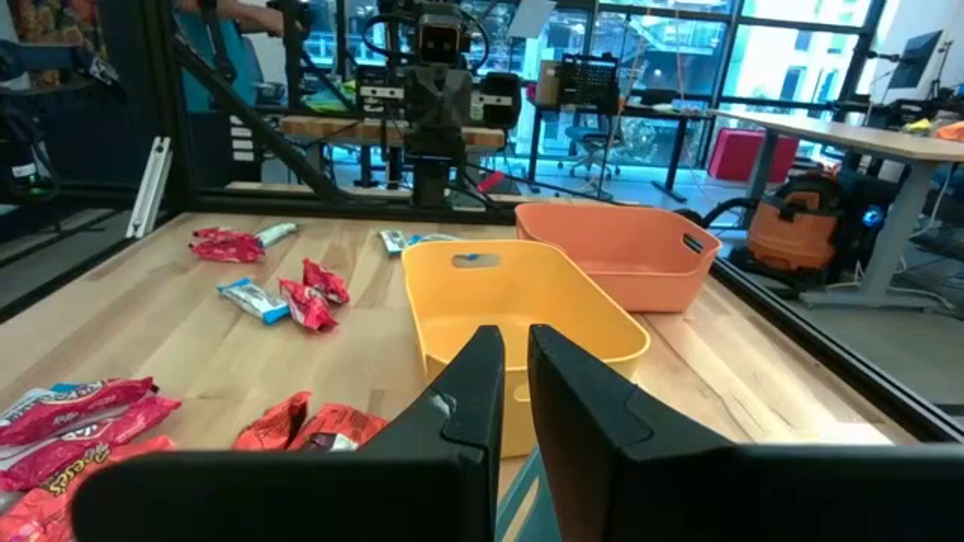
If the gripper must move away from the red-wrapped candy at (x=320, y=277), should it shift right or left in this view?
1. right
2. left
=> 1
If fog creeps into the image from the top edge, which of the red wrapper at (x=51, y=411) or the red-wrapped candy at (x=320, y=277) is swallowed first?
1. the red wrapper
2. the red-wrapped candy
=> 2
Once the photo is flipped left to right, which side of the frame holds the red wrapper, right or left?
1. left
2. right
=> 2
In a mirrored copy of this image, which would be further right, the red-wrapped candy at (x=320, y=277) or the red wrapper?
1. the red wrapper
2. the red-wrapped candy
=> 1
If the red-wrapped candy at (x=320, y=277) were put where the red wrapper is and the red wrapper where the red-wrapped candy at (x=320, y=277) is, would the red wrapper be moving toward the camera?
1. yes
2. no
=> 2
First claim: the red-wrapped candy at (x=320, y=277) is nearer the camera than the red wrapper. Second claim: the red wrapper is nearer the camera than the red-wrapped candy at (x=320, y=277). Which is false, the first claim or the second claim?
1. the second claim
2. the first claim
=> 2
